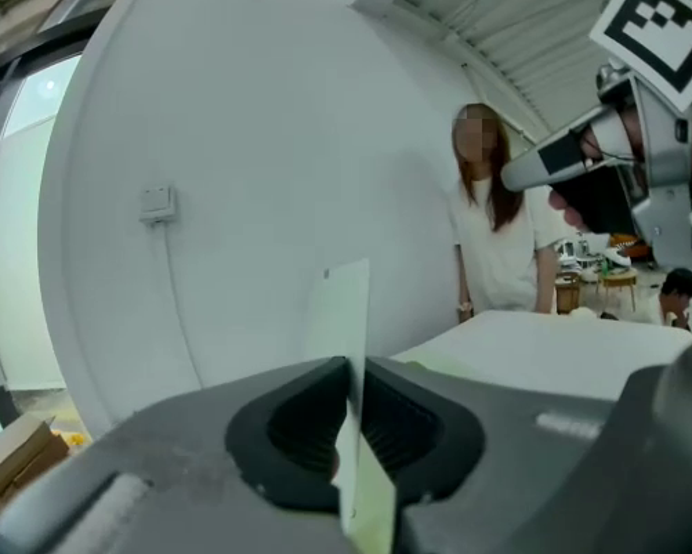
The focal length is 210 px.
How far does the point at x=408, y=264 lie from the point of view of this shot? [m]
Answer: approx. 0.704 m
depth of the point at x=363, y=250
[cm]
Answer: approx. 62.3 cm
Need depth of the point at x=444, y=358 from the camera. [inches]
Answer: approx. 19.5 in
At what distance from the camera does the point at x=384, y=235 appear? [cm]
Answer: approx. 65.9 cm
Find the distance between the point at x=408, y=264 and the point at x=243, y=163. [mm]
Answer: approx. 597 mm
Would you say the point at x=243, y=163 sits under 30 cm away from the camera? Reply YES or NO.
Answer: NO
